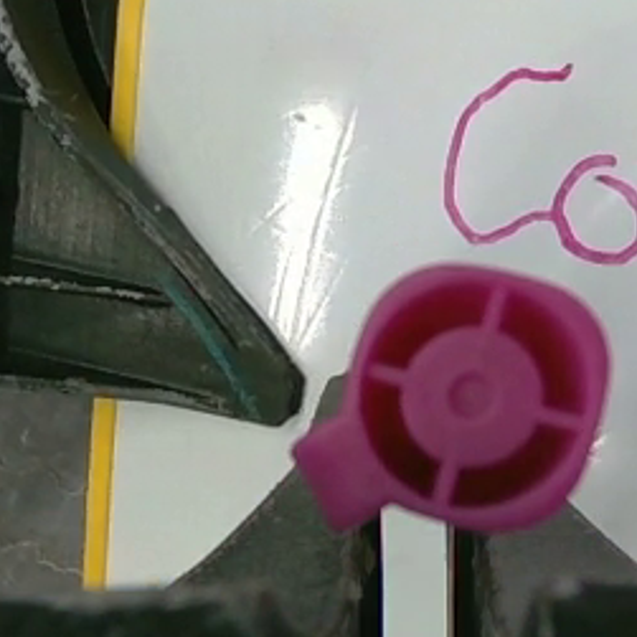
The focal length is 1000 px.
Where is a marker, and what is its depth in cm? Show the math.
Position in the image: (465, 394)
Edge pixels: (343, 395), (604, 404)
Apparent span = √((604 - 343)² + (404 - 395)²) = 261 px
True span ≈ 1.6 cm
Distance = focal length × true span / apparent span = 1000 × 1.6 / 261 = 6.1 cm
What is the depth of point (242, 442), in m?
0.227
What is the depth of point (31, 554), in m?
0.347
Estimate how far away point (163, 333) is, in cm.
22.0
